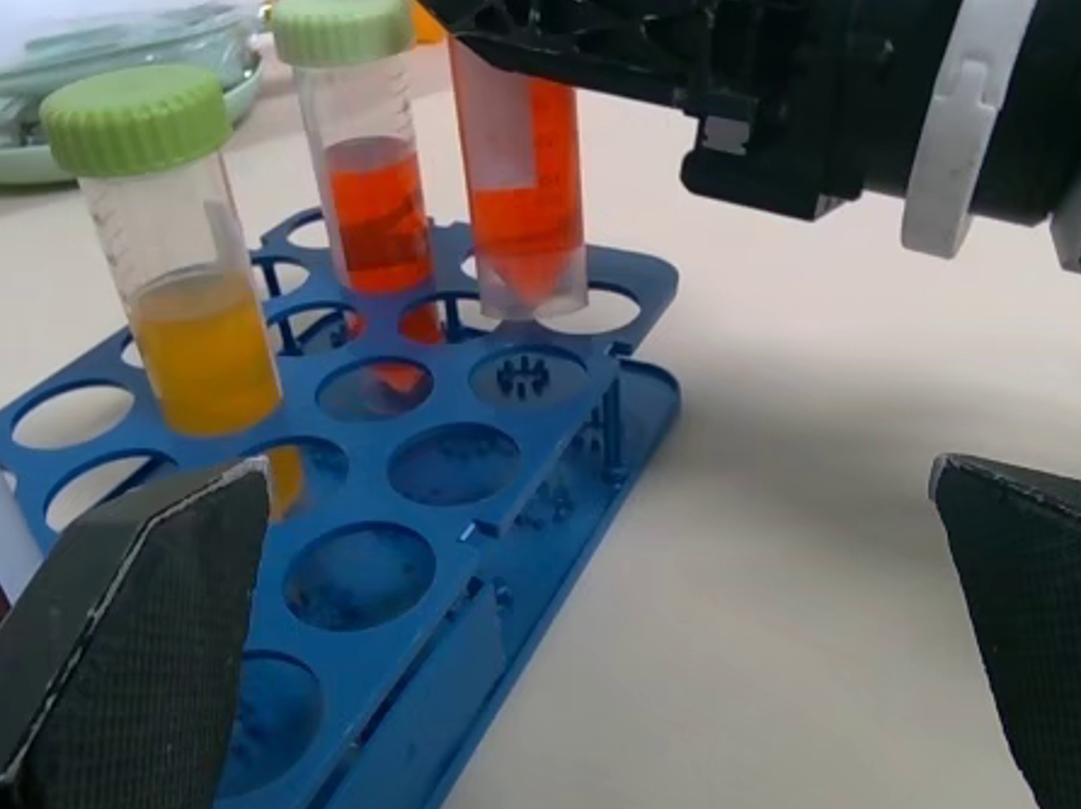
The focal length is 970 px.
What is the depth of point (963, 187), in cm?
15.7
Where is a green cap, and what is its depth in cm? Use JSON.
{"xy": [134, 122], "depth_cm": 17.5}
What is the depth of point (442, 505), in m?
0.205
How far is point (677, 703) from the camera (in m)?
0.199
